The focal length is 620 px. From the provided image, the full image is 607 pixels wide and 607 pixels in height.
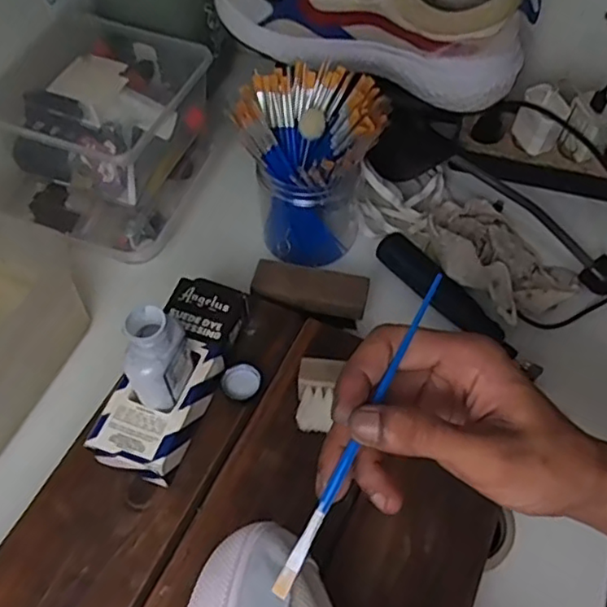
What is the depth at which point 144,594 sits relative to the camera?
0.38 metres

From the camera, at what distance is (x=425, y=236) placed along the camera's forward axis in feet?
1.90

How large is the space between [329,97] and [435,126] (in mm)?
198

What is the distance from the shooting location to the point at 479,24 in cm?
52.6

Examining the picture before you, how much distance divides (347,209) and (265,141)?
11.3 centimetres

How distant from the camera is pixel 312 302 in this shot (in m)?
0.50

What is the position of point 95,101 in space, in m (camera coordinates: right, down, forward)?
(-0.184, -0.179, 0.553)

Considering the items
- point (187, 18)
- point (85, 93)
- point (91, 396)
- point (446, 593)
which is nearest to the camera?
point (446, 593)

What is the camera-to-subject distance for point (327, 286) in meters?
0.50

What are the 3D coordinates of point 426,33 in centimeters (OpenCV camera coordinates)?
(10.8, -23.6, 54.2)

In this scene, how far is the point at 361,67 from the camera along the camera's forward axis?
595mm

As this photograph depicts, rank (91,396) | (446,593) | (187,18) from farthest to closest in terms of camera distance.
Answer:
(187,18)
(91,396)
(446,593)

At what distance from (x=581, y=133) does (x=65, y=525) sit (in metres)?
0.53

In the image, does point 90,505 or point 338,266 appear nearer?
point 90,505

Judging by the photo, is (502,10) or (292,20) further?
(292,20)

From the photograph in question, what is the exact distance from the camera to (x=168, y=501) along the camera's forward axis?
41.0 centimetres

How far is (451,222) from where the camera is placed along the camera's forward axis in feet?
1.91

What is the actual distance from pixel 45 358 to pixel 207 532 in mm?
206

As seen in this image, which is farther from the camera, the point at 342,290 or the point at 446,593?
the point at 342,290

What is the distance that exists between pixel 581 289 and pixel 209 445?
1.172 ft

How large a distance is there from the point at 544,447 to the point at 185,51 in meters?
0.49

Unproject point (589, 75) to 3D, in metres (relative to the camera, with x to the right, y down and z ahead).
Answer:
(0.309, -0.247, 0.669)

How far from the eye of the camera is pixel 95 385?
50.1cm
